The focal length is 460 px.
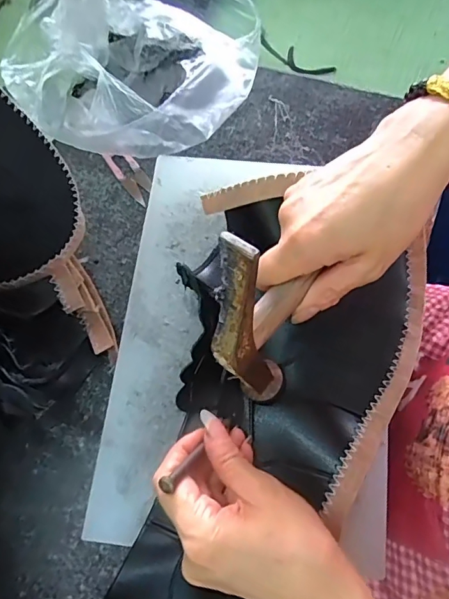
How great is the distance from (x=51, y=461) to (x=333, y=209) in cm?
27.6

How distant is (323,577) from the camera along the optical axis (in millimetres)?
229

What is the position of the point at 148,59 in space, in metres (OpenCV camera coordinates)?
(-0.072, -0.232, 0.450)

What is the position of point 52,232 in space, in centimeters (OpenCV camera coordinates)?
(-12.3, -4.8, 33.9)

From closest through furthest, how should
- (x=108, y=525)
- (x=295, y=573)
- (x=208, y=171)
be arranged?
(x=295, y=573)
(x=108, y=525)
(x=208, y=171)

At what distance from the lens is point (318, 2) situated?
1.686 ft

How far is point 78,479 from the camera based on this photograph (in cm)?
34.6

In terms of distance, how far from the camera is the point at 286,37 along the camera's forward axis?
49.2cm

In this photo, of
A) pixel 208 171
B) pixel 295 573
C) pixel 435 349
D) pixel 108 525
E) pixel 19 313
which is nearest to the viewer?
pixel 295 573

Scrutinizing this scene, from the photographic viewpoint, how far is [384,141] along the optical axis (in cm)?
24.7

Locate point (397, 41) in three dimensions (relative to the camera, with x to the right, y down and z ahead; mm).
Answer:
(188, -277, 483)

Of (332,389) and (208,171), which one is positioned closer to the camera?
(332,389)

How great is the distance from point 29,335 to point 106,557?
0.554 feet

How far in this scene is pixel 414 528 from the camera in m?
0.355

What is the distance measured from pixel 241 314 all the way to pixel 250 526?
4.39 inches

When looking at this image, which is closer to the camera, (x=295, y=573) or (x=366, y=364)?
(x=295, y=573)

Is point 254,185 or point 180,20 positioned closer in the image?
point 254,185

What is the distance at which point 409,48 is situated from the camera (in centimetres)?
48.3

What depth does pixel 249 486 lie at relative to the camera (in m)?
0.258

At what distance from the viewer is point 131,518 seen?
310 mm

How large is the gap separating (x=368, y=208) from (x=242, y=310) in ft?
0.279

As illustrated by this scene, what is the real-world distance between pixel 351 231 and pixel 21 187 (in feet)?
0.719

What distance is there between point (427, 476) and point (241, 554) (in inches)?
7.59
